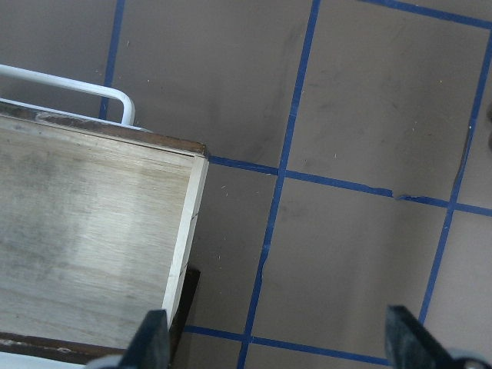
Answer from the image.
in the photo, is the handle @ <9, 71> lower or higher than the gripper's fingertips The handle @ <9, 71> is higher in the photo.
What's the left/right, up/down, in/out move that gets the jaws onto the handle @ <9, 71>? The TCP reaches the handle @ <9, 71> after a tool-frame translation of 0.225 m to the left, 0.143 m up and 0.169 m forward.
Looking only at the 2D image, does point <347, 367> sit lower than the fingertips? Yes.
